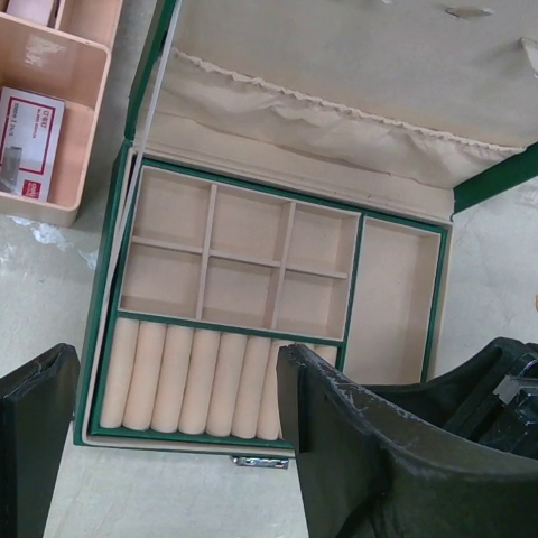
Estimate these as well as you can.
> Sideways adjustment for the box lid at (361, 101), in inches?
right 3.4 in
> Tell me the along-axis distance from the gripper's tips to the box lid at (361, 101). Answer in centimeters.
14.9 cm
